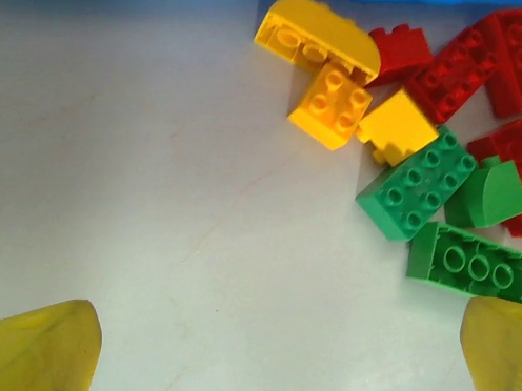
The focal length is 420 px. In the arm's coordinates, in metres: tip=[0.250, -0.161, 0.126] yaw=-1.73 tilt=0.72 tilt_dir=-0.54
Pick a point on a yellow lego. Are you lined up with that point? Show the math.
Yellow lego: pixel (299, 29)
Where the gripper would land if lowered vertically: (207, 286)
Gap right in the picture ≈ 0.037 m
Gap up in the picture ≈ 0.122 m
Picture right, in the arm's axes = (cos(yaw), sin(yaw)) = (cos(-1.73), sin(-1.73)) = (-0.159, -0.987)
Picture up, in the arm's axes = (-sin(yaw), cos(yaw)) = (0.987, -0.159)
Move = gap right * picture right + gap up * picture up = 0.037 * (-0.159, -0.987) + 0.122 * (0.987, -0.159) = (0.115, -0.056) m
Goal = tip + move = (0.250, -0.161) + (0.115, -0.056) = (0.365, -0.217) m
Length of the move = sqrt(0.115^2 + (-0.056)^2) = 0.128 m
Lined up (within 0.02 m)? 0.128 >= 0.02, so no
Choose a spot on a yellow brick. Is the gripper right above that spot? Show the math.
Yellow brick: pixel (397, 129)
Where the gripper would land if lowered vertically: (207, 286)
Gap right in the picture ≈ 0.094 m
Gap up in the picture ≈ 0.079 m
Picture right, in the arm's axes = (cos(yaw), sin(yaw)) = (cos(-1.73), sin(-1.73)) = (-0.159, -0.987)
Picture up, in the arm's axes = (-sin(yaw), cos(yaw)) = (0.987, -0.159)
Move = gap right * picture right + gap up * picture up = 0.094 * (-0.159, -0.987) + 0.079 * (0.987, -0.159) = (0.063, -0.105) m
Goal = tip + move = (0.250, -0.161) + (0.063, -0.105) = (0.313, -0.266) m
Length of the move = sqrt(0.063^2 + (-0.105)^2) = 0.122 m
Lined up (within 0.02 m)? 0.122 >= 0.02, so no
